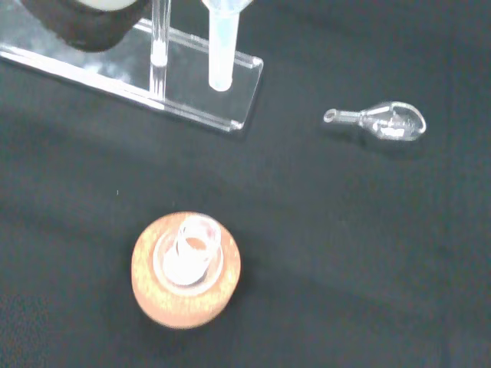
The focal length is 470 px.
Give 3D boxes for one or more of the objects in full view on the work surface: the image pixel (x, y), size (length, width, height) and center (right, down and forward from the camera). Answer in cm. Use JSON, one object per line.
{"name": "round wooden stand", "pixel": [159, 300], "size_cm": [7.7, 7.6, 3.8], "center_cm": [-4.5, 6.7, 34.6]}

